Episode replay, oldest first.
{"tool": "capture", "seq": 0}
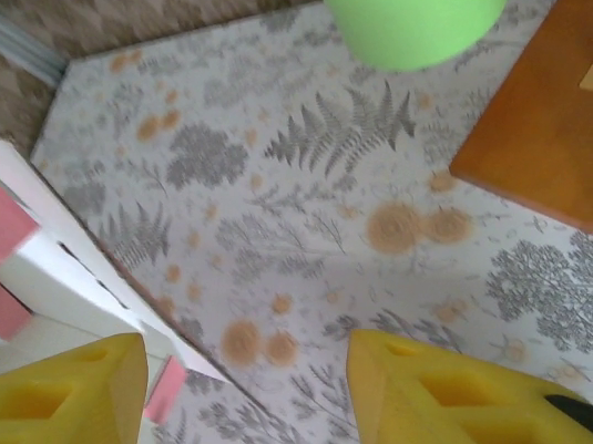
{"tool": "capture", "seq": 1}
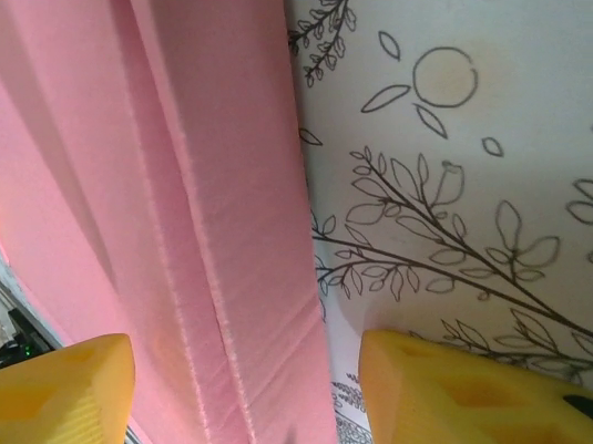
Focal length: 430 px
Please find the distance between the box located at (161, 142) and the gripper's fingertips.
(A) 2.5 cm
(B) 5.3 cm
(B)
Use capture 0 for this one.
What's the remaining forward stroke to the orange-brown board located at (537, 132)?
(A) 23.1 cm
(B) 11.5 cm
(A)
